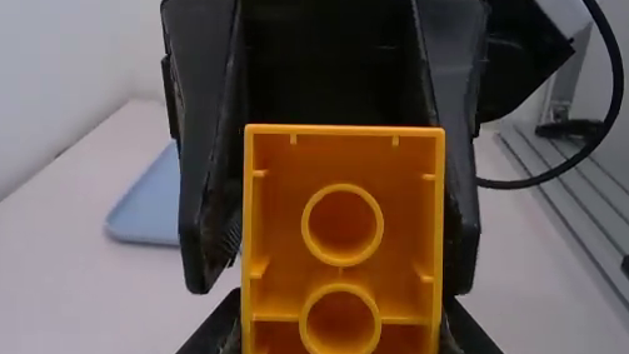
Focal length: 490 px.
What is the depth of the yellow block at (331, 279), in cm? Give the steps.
Physical size ≈ 3.1 cm
Opposite edges: (243, 278), (442, 282)
Apparent size = √((442 - 243)² + (282 - 278)²) = 199 px
Distance from the camera = focal length · physical size / apparent size = 490 · 3.1 / 199 = 7.6 cm
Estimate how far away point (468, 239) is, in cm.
8.4
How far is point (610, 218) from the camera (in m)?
0.577
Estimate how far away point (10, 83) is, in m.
0.594
